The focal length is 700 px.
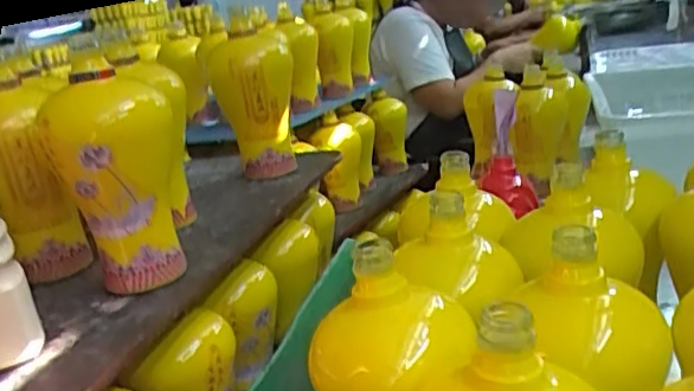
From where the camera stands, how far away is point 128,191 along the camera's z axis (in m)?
0.531

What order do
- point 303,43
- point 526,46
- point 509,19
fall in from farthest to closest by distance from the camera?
point 509,19 > point 526,46 > point 303,43

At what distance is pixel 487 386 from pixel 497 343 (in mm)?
21

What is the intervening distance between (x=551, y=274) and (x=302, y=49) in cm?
78.9

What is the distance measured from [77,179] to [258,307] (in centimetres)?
26.8

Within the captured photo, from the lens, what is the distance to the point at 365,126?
1298 mm

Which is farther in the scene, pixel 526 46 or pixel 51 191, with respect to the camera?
pixel 526 46

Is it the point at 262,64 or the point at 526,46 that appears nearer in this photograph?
the point at 262,64

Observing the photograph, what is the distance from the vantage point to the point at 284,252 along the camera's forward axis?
2.696 ft

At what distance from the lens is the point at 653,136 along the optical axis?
3.071 feet

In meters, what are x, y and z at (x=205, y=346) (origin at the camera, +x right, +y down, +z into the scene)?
(-0.125, 0.133, 0.614)

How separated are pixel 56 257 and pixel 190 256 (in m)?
0.116

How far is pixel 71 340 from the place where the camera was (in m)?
0.504

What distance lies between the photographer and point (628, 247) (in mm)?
575

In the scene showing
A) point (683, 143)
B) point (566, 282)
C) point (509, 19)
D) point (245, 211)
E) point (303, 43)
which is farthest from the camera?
point (509, 19)

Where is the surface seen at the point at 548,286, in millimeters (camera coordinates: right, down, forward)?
(127, 57, 439)

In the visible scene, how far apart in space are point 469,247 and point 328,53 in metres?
0.775

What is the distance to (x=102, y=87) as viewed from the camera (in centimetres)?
51.5

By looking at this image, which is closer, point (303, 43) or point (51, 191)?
point (51, 191)

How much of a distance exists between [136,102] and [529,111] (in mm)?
601

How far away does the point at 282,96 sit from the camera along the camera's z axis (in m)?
0.786

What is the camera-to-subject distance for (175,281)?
0.588m

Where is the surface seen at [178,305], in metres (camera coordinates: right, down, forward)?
(-0.133, 0.086, 0.548)
